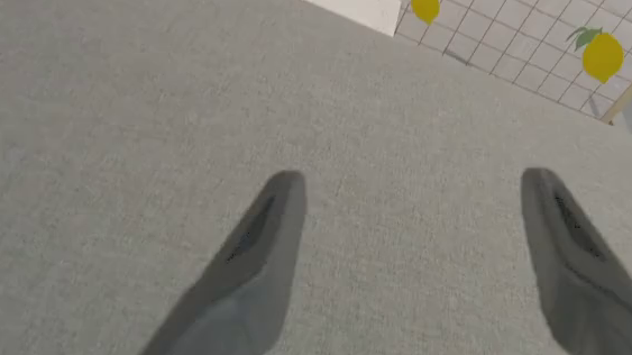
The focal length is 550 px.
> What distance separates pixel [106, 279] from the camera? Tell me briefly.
24.5cm or so.
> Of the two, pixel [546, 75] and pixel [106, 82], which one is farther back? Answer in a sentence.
I think pixel [546, 75].
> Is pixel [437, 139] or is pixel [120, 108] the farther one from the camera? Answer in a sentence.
Pixel [437, 139] is further away.
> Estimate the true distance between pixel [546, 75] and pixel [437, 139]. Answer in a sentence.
That's roughly 69.8cm.
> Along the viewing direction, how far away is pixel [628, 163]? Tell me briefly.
Roughly 42.0cm.
